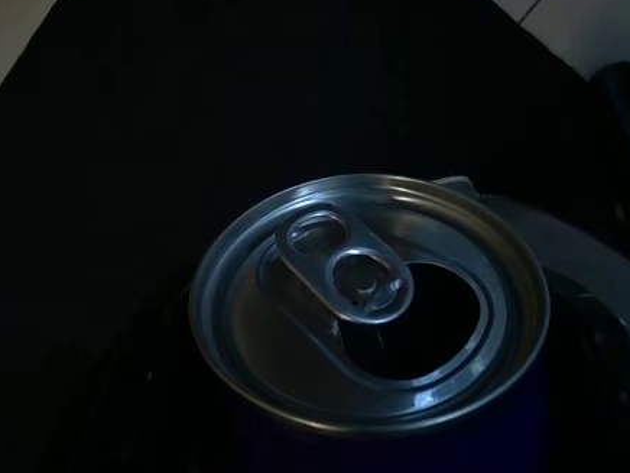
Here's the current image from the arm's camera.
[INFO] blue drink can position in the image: x=369, y=298
